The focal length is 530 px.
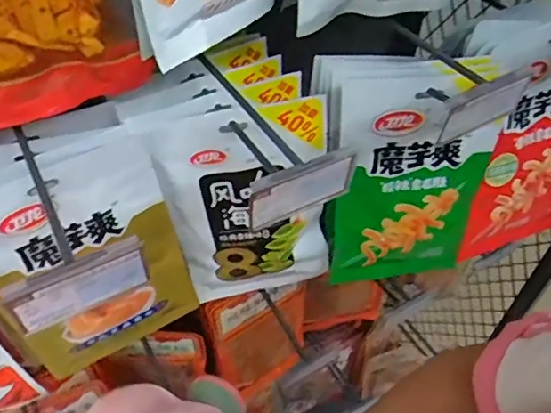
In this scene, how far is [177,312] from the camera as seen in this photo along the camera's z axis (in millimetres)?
588

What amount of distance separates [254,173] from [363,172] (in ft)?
0.353

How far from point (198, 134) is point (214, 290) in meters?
0.237

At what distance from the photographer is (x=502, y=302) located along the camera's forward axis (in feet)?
2.955

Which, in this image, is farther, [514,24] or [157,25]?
[514,24]

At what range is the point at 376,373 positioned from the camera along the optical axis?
107.3 centimetres

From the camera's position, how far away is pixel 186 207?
0.505m

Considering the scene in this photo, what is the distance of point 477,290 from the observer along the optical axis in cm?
94.3

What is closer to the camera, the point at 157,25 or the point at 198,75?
the point at 157,25

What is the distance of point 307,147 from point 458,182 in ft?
0.565

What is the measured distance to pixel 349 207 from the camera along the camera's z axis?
0.539 metres

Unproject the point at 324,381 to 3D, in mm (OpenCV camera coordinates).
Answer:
(96, 346, 1048)

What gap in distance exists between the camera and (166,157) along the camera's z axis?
460mm

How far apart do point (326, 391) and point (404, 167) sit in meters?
0.692

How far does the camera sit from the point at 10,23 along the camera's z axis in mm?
309

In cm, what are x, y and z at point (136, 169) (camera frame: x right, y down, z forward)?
(-12.0, -3.2, 45.1)

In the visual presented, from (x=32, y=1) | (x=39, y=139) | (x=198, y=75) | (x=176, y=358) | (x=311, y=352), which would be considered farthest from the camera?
(x=311, y=352)

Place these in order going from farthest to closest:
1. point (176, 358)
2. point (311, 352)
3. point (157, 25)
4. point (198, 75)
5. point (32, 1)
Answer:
point (311, 352), point (176, 358), point (198, 75), point (157, 25), point (32, 1)

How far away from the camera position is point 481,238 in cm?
62.2

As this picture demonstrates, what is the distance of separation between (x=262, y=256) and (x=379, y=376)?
0.627 m

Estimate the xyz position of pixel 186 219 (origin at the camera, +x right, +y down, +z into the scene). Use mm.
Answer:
(-88, 13, 518)

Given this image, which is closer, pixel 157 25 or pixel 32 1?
pixel 32 1

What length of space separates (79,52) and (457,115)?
264mm
